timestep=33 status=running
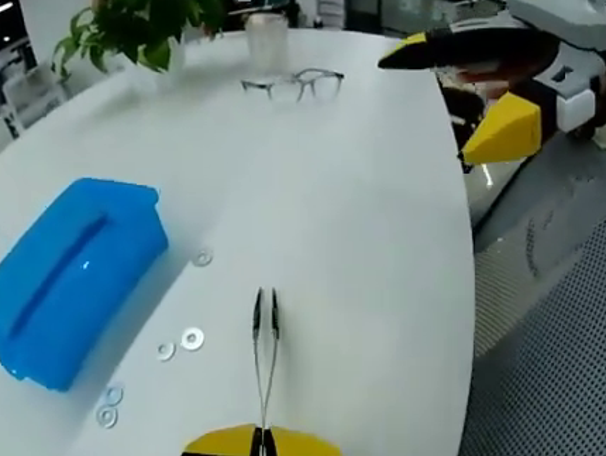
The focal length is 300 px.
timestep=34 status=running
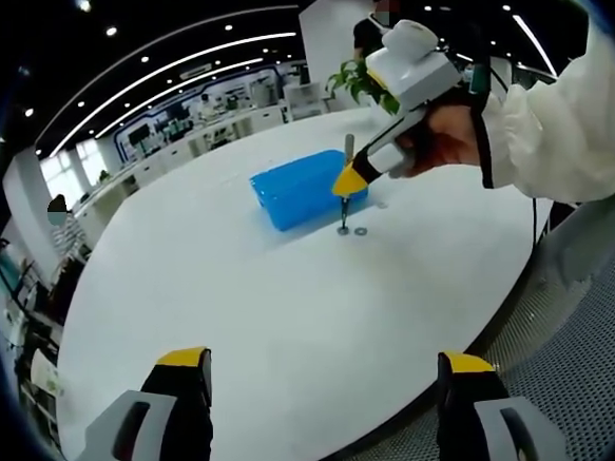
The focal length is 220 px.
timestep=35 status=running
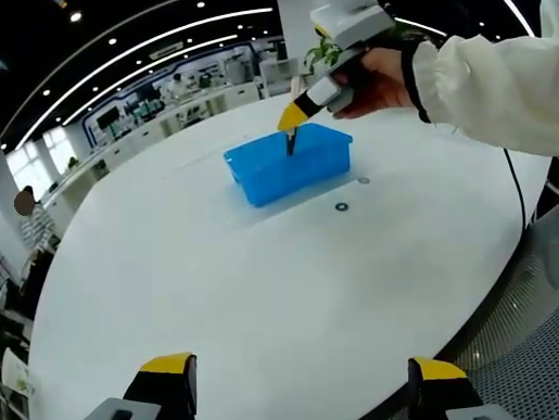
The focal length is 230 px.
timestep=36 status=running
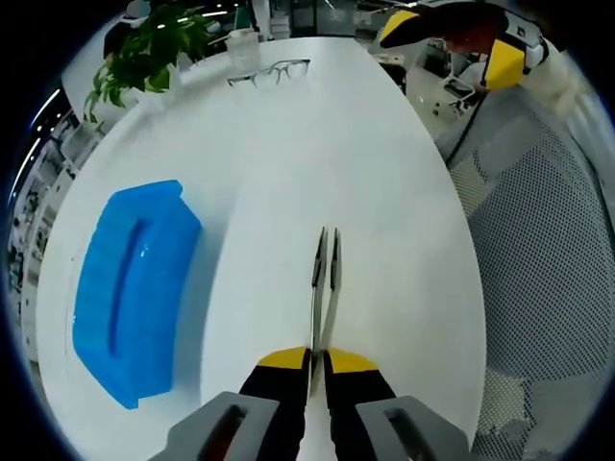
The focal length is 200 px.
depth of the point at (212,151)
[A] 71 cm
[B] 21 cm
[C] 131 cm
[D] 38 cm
B
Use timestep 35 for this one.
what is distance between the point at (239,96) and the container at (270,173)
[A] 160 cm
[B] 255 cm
B
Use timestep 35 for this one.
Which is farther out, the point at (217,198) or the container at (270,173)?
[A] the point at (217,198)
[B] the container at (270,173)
A
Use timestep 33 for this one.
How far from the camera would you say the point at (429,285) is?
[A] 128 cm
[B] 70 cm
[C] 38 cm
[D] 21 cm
D
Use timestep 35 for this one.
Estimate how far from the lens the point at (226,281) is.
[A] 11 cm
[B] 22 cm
B
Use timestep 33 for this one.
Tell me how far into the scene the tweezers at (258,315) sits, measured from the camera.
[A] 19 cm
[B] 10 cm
A
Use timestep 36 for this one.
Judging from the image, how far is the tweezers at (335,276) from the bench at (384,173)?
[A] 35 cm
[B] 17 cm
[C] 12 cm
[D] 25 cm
C
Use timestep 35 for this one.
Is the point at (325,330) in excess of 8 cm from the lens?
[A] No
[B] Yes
B
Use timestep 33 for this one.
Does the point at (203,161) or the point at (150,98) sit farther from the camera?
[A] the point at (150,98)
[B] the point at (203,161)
A
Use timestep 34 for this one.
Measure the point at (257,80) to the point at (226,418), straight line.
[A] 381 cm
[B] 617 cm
B
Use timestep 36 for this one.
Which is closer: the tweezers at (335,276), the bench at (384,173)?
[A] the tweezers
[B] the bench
A
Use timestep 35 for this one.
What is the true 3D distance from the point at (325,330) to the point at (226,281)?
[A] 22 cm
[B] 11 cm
B
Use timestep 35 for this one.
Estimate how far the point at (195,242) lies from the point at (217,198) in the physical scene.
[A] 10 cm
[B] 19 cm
A
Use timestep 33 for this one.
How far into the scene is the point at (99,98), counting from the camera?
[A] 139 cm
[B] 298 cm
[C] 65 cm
C
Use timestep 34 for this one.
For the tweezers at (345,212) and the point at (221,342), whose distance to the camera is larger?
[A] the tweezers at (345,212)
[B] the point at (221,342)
A
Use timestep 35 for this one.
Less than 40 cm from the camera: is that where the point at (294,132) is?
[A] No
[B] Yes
B
